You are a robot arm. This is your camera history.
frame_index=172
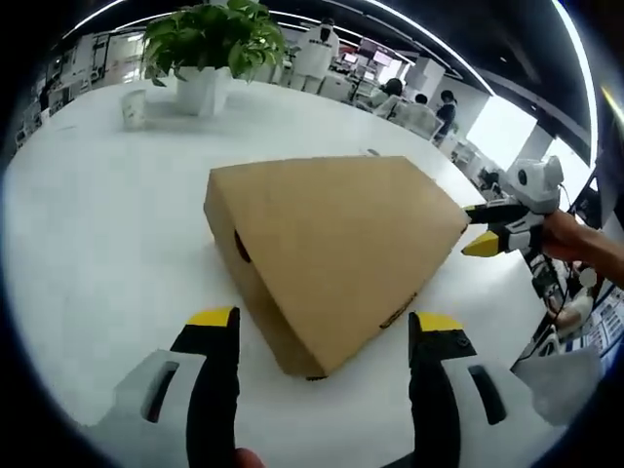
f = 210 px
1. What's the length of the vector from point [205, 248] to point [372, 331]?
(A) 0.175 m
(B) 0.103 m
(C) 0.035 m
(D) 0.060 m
(A) 0.175 m
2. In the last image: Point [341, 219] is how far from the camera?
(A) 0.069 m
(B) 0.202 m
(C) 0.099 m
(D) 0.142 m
(D) 0.142 m
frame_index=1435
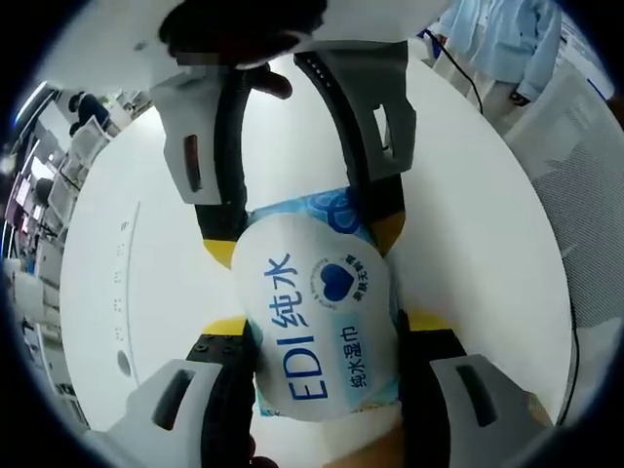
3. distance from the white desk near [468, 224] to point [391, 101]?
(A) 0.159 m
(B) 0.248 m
(A) 0.159 m
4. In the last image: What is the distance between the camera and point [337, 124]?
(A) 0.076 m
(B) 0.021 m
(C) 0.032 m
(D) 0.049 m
(A) 0.076 m
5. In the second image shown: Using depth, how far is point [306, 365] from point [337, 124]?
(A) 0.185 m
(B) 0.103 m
(B) 0.103 m
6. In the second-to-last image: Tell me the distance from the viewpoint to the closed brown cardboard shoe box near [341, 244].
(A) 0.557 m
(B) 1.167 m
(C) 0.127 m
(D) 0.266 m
(C) 0.127 m
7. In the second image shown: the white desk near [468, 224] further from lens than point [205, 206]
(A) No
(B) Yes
(B) Yes
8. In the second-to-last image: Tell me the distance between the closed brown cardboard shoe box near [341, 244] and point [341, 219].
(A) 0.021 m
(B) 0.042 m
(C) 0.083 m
(A) 0.021 m
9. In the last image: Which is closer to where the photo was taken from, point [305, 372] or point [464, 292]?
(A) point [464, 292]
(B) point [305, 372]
(B) point [305, 372]
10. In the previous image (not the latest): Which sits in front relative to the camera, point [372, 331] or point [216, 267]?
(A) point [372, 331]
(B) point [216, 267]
(A) point [372, 331]
